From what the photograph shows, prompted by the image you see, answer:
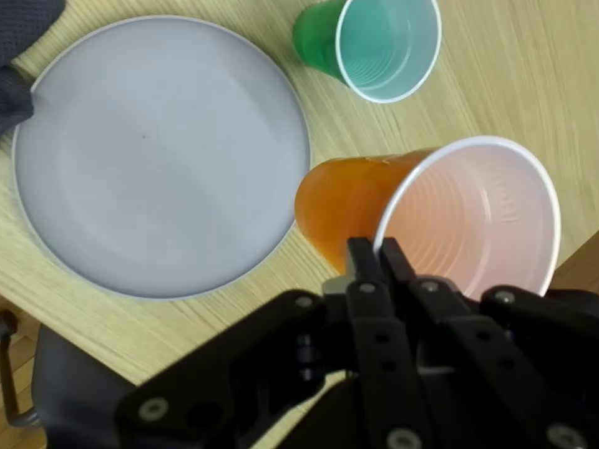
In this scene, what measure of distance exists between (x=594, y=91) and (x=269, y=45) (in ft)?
1.50

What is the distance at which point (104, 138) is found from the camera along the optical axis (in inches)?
15.31

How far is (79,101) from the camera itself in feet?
1.21

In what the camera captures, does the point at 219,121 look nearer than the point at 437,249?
No

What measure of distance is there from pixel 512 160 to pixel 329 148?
0.32 meters

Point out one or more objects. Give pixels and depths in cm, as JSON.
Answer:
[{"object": "green cup", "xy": [317, 40], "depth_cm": 36.9}, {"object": "orange cup", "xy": [349, 194], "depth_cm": 19.2}, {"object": "plate", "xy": [161, 156], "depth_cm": 41.4}]

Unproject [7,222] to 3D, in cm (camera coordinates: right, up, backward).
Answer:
(-25.1, 0.1, -38.8)

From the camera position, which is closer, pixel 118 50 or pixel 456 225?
pixel 456 225

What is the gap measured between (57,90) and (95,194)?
0.299ft

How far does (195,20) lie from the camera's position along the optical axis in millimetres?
375

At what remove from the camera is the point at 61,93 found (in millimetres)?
362

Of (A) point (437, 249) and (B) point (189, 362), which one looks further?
(A) point (437, 249)

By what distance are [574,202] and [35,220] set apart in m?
0.70

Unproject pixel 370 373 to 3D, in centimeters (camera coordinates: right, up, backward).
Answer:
(1.3, -2.8, -8.8)

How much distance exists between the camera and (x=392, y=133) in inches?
20.00

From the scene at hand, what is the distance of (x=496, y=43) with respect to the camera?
514mm

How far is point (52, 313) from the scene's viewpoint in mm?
434

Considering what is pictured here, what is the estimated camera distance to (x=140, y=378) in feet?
1.64
